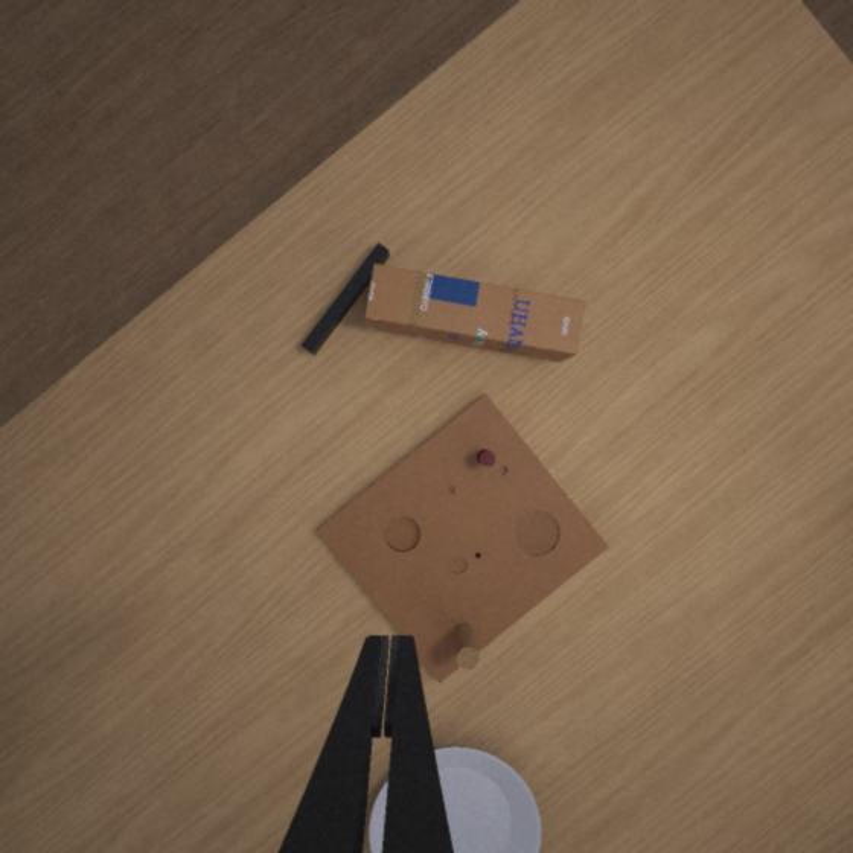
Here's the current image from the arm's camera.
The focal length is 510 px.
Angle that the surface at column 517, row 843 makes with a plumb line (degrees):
64 degrees
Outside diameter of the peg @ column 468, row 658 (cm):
1.8cm
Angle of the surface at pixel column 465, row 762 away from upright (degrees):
66 degrees
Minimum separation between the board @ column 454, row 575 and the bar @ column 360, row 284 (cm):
12.1cm
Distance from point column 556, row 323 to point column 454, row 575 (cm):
22.8cm
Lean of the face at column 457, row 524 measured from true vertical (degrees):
90 degrees
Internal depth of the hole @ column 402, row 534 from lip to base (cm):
0.8cm
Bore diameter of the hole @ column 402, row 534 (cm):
3.2cm
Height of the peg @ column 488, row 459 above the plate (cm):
2.8cm
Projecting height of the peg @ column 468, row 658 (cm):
5.0cm
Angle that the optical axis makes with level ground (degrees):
89 degrees
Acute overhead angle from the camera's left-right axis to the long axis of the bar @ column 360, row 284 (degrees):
53 degrees
